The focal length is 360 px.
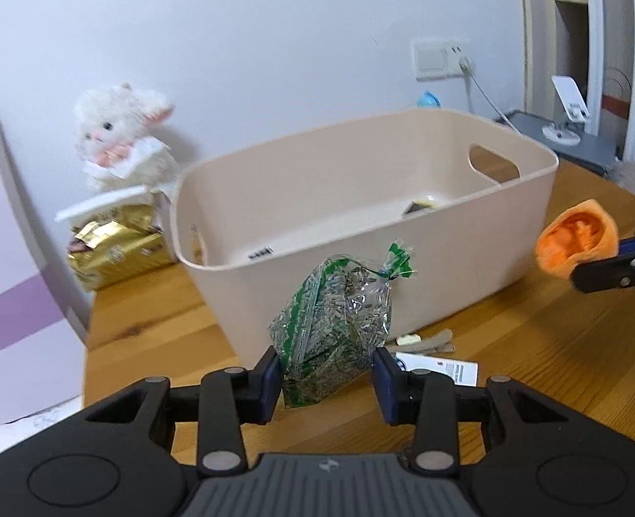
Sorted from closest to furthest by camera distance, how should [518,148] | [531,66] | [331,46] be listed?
[518,148] < [331,46] < [531,66]

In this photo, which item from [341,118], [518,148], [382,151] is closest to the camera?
[518,148]

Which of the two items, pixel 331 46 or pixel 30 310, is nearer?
pixel 30 310

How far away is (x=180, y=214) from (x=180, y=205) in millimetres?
11

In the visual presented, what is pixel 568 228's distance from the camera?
0.587ft

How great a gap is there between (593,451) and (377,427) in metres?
0.180

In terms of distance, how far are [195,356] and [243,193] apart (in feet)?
0.533

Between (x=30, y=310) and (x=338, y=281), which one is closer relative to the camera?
(x=338, y=281)

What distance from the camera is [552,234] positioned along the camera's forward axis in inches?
7.35

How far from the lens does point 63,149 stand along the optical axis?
0.467 m

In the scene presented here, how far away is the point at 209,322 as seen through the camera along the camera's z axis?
320mm

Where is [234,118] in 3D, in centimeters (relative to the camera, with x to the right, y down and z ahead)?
(-14.0, -23.7, 57.3)

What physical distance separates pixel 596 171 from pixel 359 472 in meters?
0.762

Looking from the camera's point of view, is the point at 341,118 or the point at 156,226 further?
the point at 341,118

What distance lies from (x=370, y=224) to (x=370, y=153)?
77mm

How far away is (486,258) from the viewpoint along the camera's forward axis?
0.238 metres

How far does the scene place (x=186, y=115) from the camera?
53.6cm

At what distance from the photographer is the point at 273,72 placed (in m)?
0.557

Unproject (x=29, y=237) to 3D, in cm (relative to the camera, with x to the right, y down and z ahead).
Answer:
(-46.0, -3.6, 44.5)

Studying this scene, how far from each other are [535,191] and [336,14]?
1.689 feet

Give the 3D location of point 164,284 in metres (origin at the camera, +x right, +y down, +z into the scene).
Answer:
(-0.170, 0.028, 0.379)

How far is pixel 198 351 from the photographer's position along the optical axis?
0.291m

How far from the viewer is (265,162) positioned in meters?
0.346
